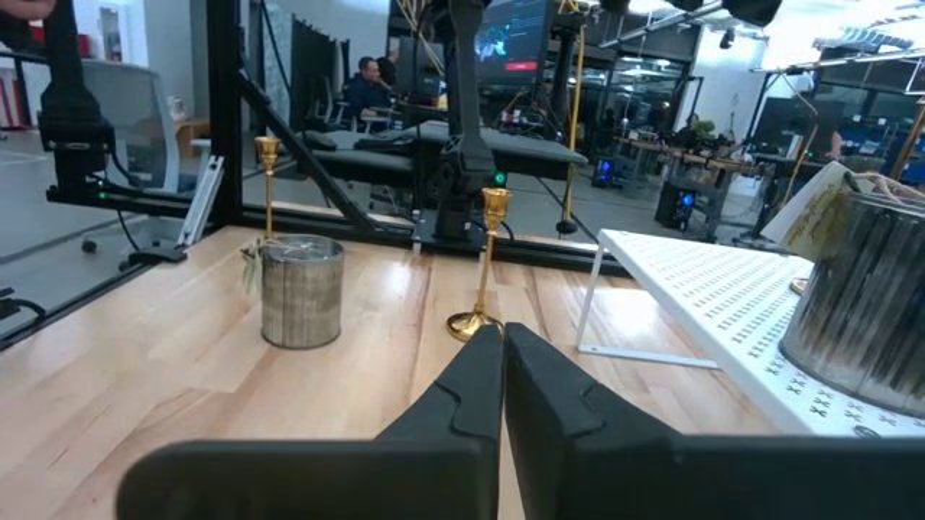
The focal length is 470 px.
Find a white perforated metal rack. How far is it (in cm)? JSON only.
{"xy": [720, 286], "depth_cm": 36.0}
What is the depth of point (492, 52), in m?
1.218
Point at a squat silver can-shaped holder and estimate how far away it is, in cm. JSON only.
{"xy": [299, 257], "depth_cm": 42.5}
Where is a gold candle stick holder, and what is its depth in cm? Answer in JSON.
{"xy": [464, 322], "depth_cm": 53.1}
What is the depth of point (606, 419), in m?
0.064
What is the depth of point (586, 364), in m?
0.494
